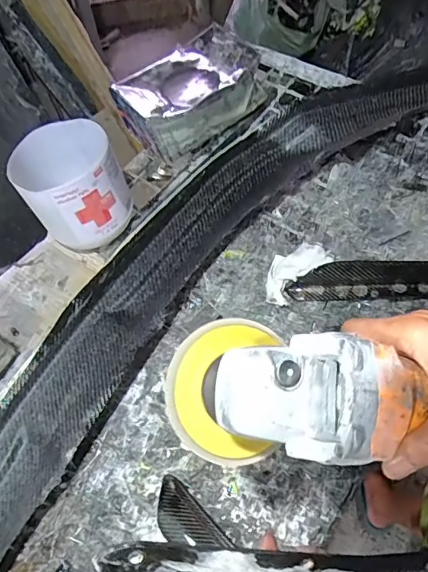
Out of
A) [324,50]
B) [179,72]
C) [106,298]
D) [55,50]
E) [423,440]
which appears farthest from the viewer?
[324,50]

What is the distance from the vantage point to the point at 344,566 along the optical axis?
0.303 meters

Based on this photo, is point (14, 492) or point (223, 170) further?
point (223, 170)

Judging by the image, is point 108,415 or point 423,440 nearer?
point 423,440

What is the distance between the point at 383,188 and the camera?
802 millimetres

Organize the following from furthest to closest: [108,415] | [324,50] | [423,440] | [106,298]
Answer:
[324,50]
[106,298]
[108,415]
[423,440]

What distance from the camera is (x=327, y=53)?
5.730 feet

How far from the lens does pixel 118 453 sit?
0.614 metres

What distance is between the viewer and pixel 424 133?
0.844 metres

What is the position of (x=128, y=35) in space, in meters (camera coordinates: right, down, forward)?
(-0.438, -1.289, 2.505)

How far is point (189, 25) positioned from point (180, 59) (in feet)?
6.188

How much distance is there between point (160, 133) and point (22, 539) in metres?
0.650

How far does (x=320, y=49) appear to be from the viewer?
1770mm

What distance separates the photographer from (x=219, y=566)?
27.4 cm

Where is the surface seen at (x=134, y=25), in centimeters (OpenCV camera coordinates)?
(-40.6, -133.1, 249.5)

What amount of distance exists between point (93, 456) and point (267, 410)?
44.4 centimetres

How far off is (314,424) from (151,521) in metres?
0.410

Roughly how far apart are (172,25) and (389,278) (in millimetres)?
2331

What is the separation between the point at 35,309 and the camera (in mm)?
752

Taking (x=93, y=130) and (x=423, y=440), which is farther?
(x=93, y=130)

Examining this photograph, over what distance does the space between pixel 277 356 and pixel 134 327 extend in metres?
0.450

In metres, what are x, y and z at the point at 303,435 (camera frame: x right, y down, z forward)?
(0.049, 0.082, 0.249)

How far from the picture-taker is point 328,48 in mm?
1753
